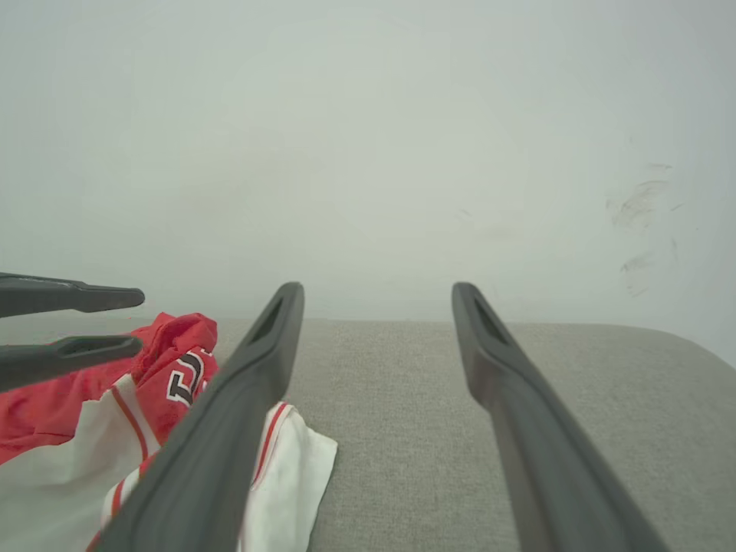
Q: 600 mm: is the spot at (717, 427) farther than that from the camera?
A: no
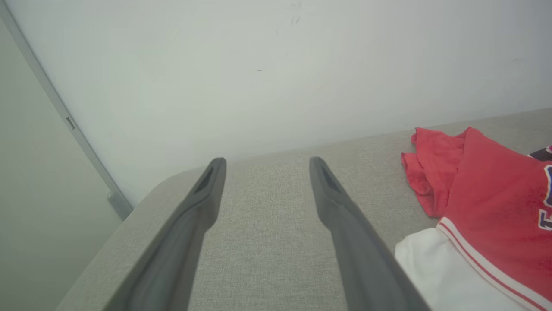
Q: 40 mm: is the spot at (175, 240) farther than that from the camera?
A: yes
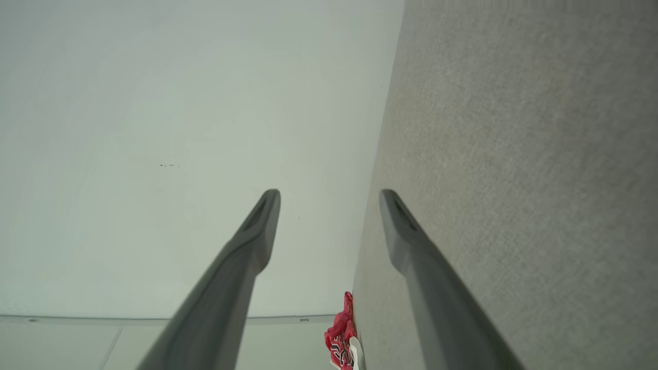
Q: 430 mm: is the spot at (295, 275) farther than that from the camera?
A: yes
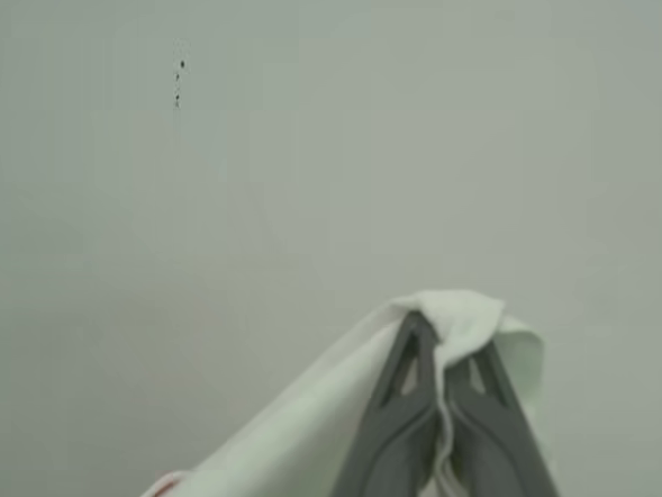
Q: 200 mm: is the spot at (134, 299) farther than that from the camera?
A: yes
